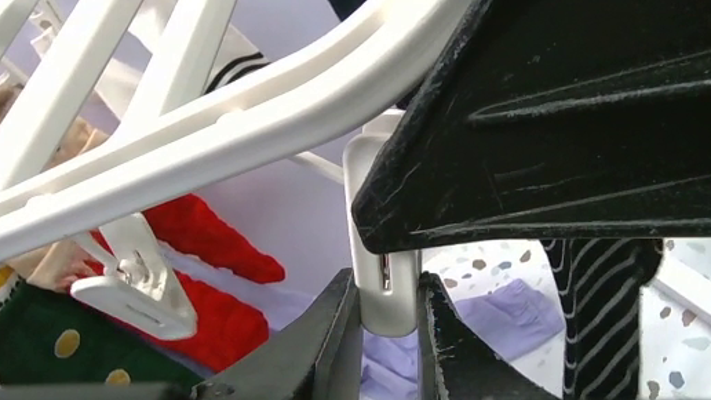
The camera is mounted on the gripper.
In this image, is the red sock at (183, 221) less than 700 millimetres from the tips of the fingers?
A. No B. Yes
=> B. Yes
